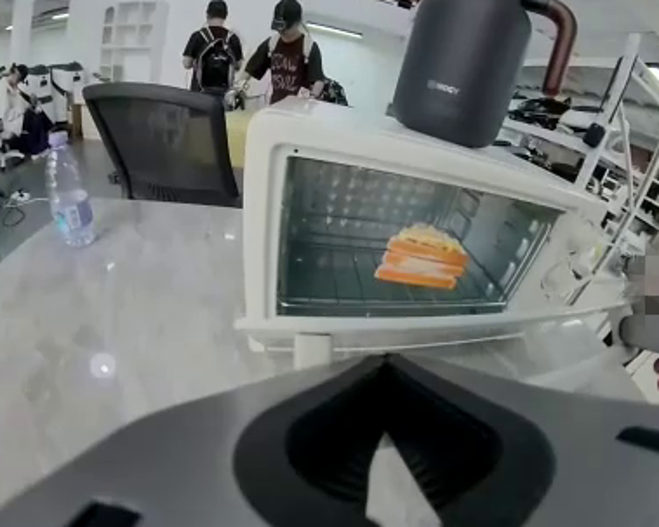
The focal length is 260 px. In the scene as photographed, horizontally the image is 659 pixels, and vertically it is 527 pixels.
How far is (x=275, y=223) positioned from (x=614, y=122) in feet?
4.63

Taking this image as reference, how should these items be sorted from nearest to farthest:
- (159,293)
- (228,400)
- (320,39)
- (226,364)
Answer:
(228,400) < (226,364) < (159,293) < (320,39)

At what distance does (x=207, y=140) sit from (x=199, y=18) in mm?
3534

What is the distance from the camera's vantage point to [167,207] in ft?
1.84

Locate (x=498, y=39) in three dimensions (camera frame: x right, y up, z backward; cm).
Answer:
(15.3, 21.3, -15.9)

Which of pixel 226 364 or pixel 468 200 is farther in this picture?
pixel 468 200

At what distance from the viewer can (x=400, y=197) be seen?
1.513 feet

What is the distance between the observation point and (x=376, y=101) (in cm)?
476.4

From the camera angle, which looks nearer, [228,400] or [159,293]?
[228,400]

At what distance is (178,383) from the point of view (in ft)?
0.89

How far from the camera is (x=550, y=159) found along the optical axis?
1.23 metres

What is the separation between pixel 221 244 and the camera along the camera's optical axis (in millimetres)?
488

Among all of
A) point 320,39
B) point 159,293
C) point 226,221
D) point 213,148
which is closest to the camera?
point 159,293

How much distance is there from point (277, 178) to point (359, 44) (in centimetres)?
572.8

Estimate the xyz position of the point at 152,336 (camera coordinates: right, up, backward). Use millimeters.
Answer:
(-226, -96, -311)

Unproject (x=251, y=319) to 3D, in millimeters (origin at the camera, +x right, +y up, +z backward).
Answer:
(-79, -56, -265)

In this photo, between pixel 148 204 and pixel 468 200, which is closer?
pixel 468 200

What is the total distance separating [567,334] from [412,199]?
16.73 inches

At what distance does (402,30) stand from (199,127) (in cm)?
549.2

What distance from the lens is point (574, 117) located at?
849 mm

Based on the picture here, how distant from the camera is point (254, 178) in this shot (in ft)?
0.58

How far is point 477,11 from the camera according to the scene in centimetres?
14.9
